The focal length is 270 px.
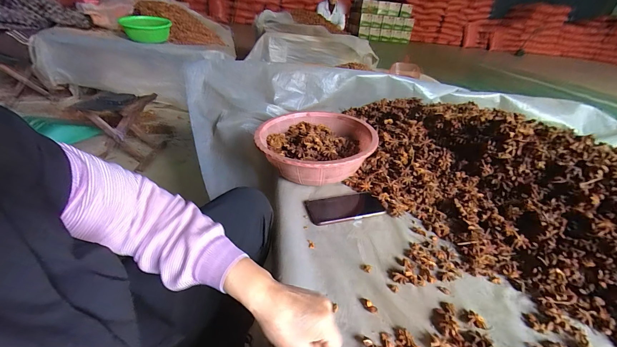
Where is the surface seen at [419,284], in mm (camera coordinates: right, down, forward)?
(185, 185, 448)

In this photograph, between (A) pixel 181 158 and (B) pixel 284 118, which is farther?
(A) pixel 181 158

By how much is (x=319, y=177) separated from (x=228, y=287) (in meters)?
0.351

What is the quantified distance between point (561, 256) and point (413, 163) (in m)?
0.326

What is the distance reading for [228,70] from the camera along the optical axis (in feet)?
3.200

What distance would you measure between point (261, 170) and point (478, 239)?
58.3cm

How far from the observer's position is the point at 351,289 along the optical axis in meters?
0.431

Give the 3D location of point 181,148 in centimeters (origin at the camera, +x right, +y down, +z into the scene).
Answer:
(-80.4, -16.0, 170.0)

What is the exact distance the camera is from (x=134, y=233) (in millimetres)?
313

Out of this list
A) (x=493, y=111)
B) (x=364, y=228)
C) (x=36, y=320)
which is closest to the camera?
(x=36, y=320)

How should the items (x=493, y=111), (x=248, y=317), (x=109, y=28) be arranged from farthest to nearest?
(x=109, y=28)
(x=493, y=111)
(x=248, y=317)

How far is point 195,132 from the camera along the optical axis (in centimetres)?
91.8

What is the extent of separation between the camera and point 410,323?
0.392 meters

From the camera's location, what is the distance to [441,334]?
383 mm

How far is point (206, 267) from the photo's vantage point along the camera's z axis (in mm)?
310

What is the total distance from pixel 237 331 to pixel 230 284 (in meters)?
0.449

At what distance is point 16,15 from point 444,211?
2696 mm

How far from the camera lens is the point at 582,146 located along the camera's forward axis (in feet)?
1.790

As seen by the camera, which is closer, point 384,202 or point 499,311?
point 499,311

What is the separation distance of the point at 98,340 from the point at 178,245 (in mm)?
137

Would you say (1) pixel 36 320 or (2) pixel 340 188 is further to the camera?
(2) pixel 340 188

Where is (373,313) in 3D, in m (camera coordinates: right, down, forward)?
(0.096, 0.209, 0.399)

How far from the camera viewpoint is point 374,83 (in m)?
0.954
